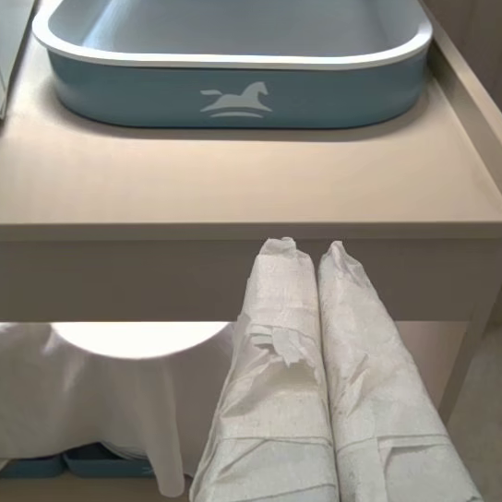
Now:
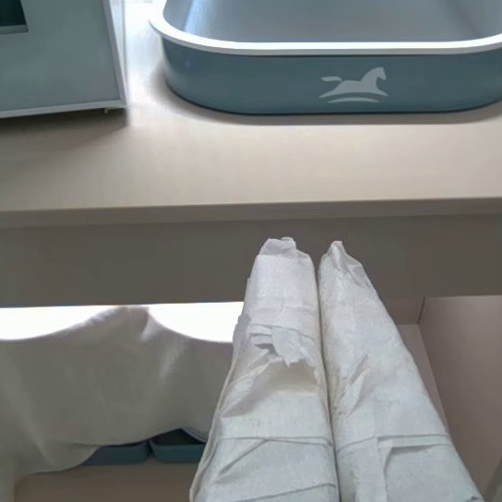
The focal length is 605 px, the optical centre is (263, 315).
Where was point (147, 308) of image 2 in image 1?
[49, 323]
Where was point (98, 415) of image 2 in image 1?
[5, 429]
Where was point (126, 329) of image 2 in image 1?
[29, 342]
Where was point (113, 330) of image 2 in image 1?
[15, 343]
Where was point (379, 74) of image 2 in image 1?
[260, 88]
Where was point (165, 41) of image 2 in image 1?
[49, 51]
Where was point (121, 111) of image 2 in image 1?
out of view
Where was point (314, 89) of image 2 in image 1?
[196, 102]
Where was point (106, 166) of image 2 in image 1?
out of view
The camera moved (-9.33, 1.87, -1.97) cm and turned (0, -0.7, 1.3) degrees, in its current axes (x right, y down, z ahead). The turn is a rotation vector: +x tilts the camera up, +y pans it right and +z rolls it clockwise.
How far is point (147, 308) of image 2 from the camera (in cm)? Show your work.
In image 1: (49, 323)
Lens distortion: small
With the camera's turn undone = (49, 323) rotated by (0, 0.7, -1.3) degrees = (58, 328)
Disparity in x = 58 - 147 = -89 px
Pixels from centre = 58 - 263 = -205 px
Depth = (focal length * move right - pixels from centre * move ahead) / disparity = (605 * (-9.33) - (-205) * (-1.97)) / (-89) = (-5644.65 - 403.85) / (-89) = -6048.5 / (-89) = 68.0 cm
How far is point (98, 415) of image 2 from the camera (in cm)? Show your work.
In image 1: (5, 429)
Lens distortion: small
With the camera's turn undone = (5, 429) rotated by (0, 0.7, -1.3) degrees = (16, 434)
Disparity in x = 16 - 98 = -82 px
Pixels from centre = 16 - 263 = -247 px
Depth = (focal length * move right - pixels from centre * move ahead) / disparity = (605 * (-9.33) - (-247) * (-1.97)) / (-82) = (-5644.65 - 486.59) / (-82) = -6131.24 / (-82) = 74.8 cm
